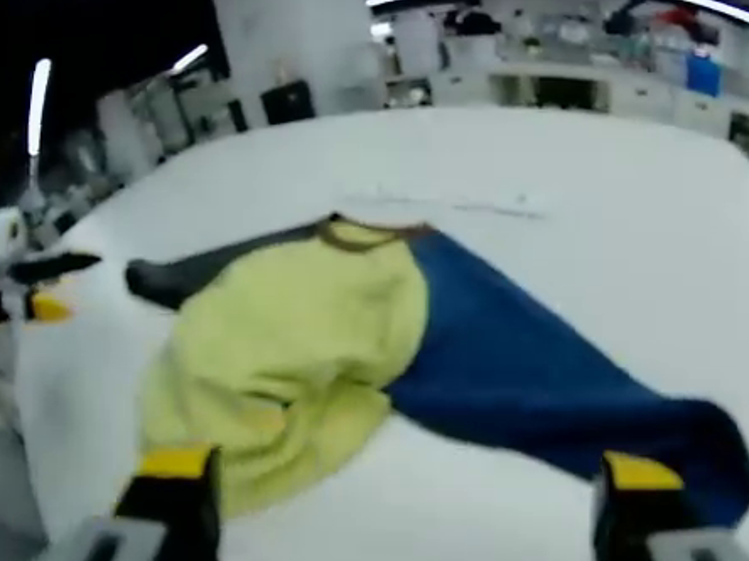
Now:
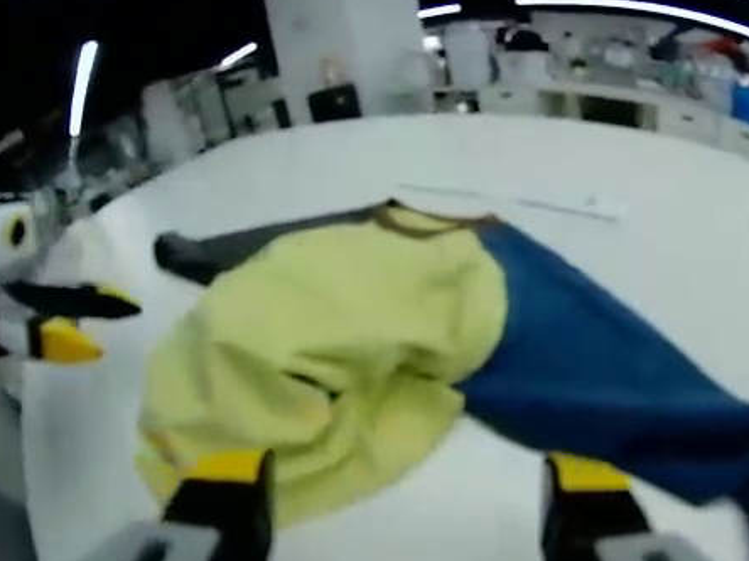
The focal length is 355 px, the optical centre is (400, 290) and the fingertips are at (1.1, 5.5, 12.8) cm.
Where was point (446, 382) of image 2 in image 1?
[375, 387]
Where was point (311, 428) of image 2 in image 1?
[269, 434]
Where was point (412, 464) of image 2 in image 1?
[349, 455]
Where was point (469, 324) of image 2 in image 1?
[395, 335]
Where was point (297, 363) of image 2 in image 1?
[255, 382]
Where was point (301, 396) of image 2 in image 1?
[259, 409]
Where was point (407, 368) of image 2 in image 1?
[345, 377]
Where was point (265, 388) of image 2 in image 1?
[230, 403]
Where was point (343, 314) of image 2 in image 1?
[290, 333]
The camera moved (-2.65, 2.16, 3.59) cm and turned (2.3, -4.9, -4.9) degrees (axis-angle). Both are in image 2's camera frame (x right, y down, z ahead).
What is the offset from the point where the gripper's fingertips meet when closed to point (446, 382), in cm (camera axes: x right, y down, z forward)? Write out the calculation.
In image 1: (375, 387)
Lens distortion: small
With the camera's turn undone = (375, 387) rotated by (-2.3, 4.9, 4.9) degrees = (396, 401)
Parallax in x = 396 - 446 = -50 px
Pixels from centre = 396 - 400 = -4 px
Depth = (focal length × move right - pixels from centre × move ahead) / parallax = (355 × (-2.65) - (-4) × 3.59) / (-50) = (-940.75 - (-14.36)) / (-50) = -926.39 / (-50) = 18.5 cm
Right of the camera = (x - centre x) × depth / focal length = (446 - 400) × 18.5 / 355 = 2.4 cm
Down from the camera = (y - centre y) × depth / focal length = (382 - 290) × 18.5 / 355 = 4.8 cm
Offset = (right, down, depth) - fingertips = (2.4, 4.8, 18.5) - (1.1, 5.5, 12.8) = (1.3, -0.7, 5.7) cm
If I closed now, would that point be between the fingertips? no
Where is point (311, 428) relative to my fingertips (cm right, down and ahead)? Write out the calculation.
In image 1: (269, 434)
Lens distortion: too large to triangulate
Estimated depth ≈ 16.1 cm
Right of the camera ≈ -4.4 cm
Down from the camera ≈ 6.8 cm
Offset = (right, down, depth) - fingertips = (-4.4, 6.8, 16.1) - (1.1, 5.5, 12.8) = (-5.5, 1.3, 3.3) cm
If I closed now, would that point be between the fingertips? no
